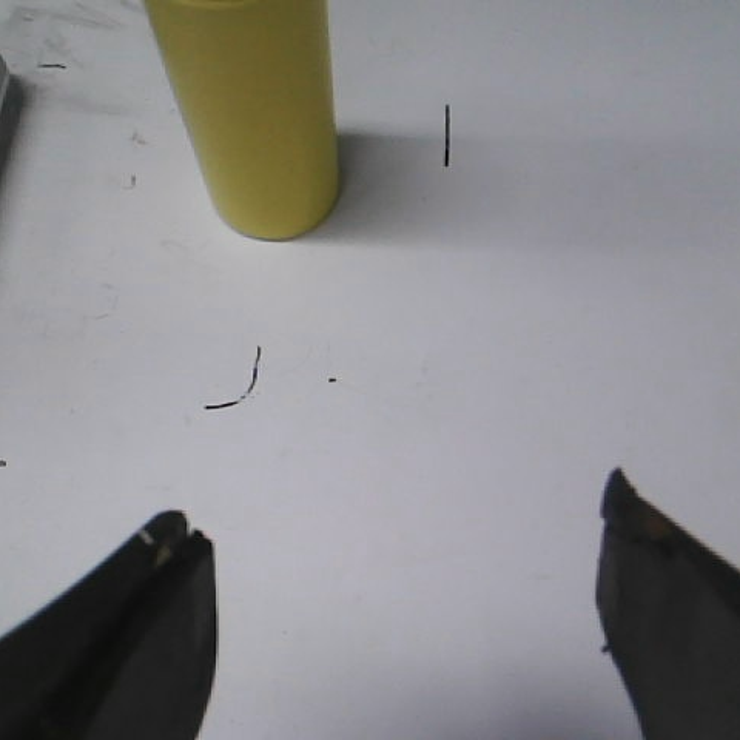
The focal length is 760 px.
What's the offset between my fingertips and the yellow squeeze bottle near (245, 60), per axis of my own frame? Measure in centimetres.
5.2 cm left, 7.3 cm up and 18.0 cm forward, relative to the hand.
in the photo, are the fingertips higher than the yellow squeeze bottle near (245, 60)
No.
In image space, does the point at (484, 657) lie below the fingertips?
Yes.
